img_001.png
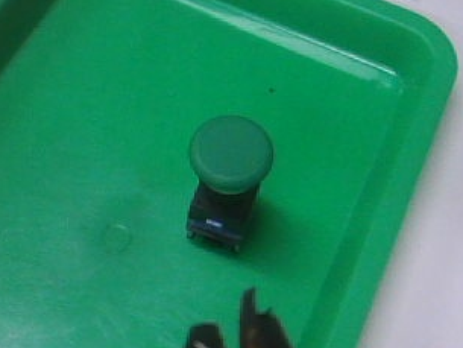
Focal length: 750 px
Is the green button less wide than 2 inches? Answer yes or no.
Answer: Yes.
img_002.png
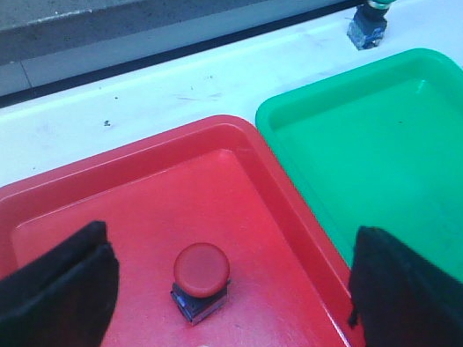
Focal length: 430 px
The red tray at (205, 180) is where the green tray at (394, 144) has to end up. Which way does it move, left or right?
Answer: Left.
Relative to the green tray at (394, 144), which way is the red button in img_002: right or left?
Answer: Left.
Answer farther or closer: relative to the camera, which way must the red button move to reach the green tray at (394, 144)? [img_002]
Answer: Farther.
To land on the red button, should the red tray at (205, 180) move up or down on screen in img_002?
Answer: Down.
